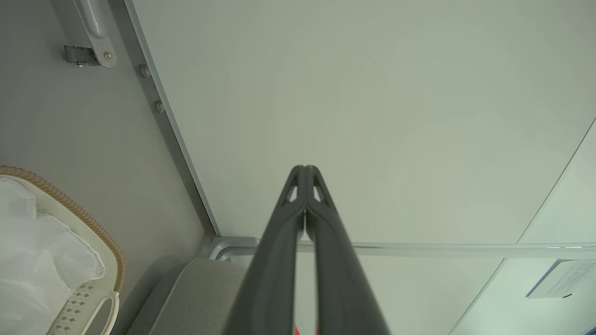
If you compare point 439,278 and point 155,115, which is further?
point 439,278

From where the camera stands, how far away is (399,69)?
0.51 m

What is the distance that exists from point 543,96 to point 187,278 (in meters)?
1.00

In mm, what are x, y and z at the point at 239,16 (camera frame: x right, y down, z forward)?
(-129, -316, 493)

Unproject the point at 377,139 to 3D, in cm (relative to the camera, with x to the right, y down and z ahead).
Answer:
(21.2, -5.5, 61.0)

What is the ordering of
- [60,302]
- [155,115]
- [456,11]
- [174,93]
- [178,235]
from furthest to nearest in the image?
[178,235] > [155,115] > [174,93] > [456,11] > [60,302]

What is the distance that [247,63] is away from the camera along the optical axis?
545 millimetres

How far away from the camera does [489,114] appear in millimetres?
521

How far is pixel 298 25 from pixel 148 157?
21.26 inches

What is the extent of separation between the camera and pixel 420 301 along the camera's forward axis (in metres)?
0.96

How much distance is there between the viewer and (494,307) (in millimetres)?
909

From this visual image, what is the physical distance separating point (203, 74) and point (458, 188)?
2.491 ft

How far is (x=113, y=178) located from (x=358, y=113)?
621 mm

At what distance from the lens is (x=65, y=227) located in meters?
0.32

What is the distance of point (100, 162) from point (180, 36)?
1.125 ft

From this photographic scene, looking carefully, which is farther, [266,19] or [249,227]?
[249,227]

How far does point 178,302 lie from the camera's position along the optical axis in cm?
56.9

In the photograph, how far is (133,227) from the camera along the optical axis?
0.59 m

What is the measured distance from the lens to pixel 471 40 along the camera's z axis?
45.1 centimetres

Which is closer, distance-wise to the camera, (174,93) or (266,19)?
(266,19)

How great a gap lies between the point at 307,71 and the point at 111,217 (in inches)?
22.87

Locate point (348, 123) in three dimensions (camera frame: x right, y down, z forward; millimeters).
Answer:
(133, -96, 601)

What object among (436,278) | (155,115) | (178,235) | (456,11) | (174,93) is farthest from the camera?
(436,278)
